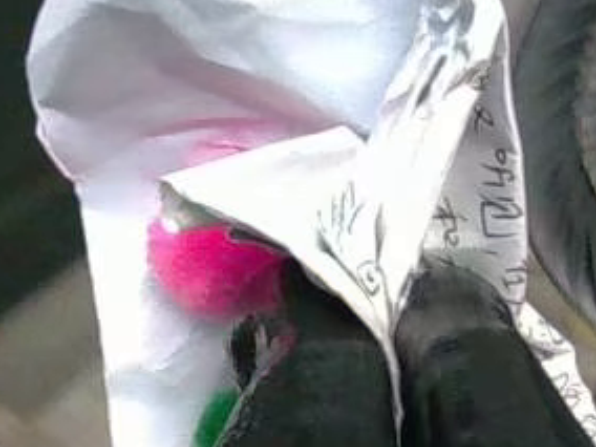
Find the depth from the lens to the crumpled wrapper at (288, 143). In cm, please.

10.0 cm.

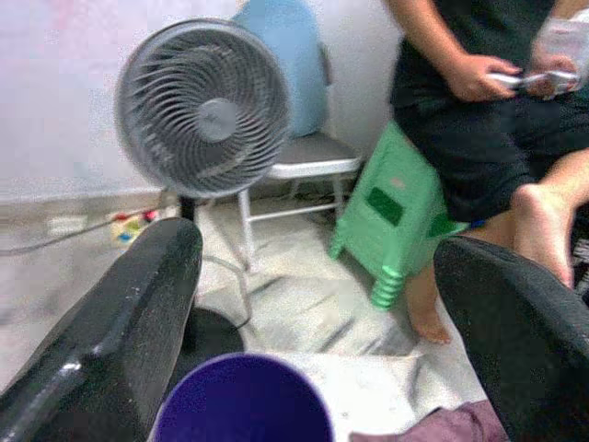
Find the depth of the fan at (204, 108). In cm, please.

54.6 cm.

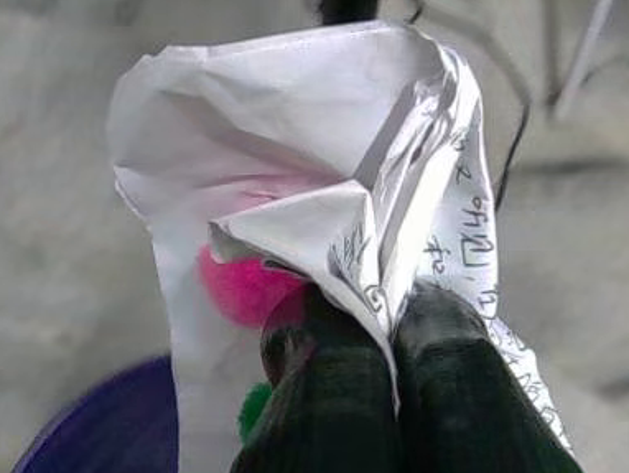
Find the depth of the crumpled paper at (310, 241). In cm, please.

8.3 cm.

